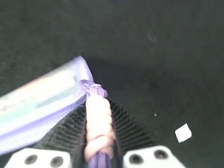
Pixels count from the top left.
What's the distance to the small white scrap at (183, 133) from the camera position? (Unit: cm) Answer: 26.0
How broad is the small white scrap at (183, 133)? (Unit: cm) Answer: 2.6
